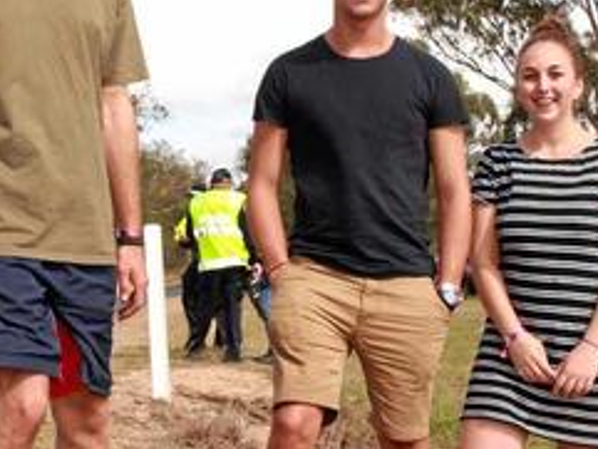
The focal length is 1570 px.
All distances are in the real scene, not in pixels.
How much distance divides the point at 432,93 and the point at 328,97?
30 cm

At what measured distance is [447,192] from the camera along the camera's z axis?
4517 millimetres

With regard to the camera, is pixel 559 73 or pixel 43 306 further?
pixel 559 73

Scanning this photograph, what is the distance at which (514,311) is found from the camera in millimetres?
4417

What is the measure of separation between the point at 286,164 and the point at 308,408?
30.0 inches

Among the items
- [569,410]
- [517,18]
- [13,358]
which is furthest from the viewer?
[517,18]

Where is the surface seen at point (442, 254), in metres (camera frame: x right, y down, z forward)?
(0.41, 0.08, 4.51)

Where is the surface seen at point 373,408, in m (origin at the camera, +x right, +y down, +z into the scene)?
(0.21, 0.53, 4.58)

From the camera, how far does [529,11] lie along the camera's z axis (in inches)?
1483

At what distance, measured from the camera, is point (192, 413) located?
379 inches

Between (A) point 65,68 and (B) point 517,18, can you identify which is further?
(B) point 517,18

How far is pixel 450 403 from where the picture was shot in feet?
37.8

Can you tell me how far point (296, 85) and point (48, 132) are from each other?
40.3 inches

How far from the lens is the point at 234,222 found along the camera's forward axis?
14.4 m

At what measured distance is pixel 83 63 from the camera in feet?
12.2

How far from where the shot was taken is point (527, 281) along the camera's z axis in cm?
441

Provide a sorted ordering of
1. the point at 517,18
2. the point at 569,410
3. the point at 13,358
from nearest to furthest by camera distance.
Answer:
the point at 13,358
the point at 569,410
the point at 517,18

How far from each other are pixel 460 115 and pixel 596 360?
79 centimetres

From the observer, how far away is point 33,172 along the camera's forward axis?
359cm

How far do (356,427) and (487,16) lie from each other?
29.4 meters

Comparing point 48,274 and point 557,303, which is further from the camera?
point 557,303

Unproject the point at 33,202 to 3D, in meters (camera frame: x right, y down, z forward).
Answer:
(-0.61, -0.05, 3.58)

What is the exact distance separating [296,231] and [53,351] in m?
1.19
